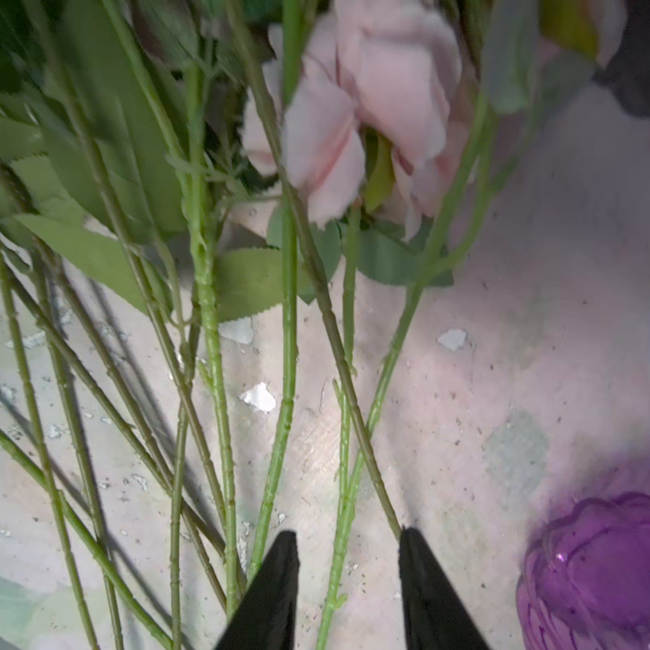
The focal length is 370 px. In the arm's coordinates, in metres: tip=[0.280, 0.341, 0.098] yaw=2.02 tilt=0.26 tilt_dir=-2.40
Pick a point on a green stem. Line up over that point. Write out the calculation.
Green stem: pixel (54, 491)
Where the gripper would land: (350, 432)
Error right in the image ≈ -0.151 m
Error up in the image ≈ -0.040 m
Image right, in the arm's axes = (cos(yaw), sin(yaw)) = (cos(2.02), sin(2.02)) = (-0.434, 0.901)
Image up, in the arm's axes = (-sin(yaw), cos(yaw)) = (-0.901, -0.434)
Move = error right * image right + error up * image up = -0.151 * (-0.434, 0.901) + (-0.040) * (-0.901, -0.434) = (0.102, -0.119) m
New position = tip + move = (0.280, 0.341) + (0.102, -0.119) = (0.382, 0.222) m
Distance to move = sqrt(0.102^2 + (-0.119)^2) = 0.157 m
Lined up before moving (within 0.02 m)? 0.157 >= 0.02, so no
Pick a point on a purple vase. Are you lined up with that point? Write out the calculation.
Purple vase: pixel (639, 574)
Where the gripper would land: (350, 432)
Error right in the image ≈ 0.127 m
Error up in the image ≈ -0.058 m
Image right, in the arm's axes = (cos(yaw), sin(yaw)) = (cos(2.02), sin(2.02)) = (-0.434, 0.901)
Image up, in the arm's axes = (-sin(yaw), cos(yaw)) = (-0.901, -0.434)
Move = error right * image right + error up * image up = 0.127 * (-0.434, 0.901) + (-0.058) * (-0.901, -0.434) = (-0.003, 0.140) m
New position = tip + move = (0.280, 0.341) + (-0.003, 0.140) = (0.277, 0.481) m
Distance to move = sqrt((-0.003)^2 + 0.140^2) = 0.140 m
Lined up (within 0.02 m)? 0.140 >= 0.02, so no
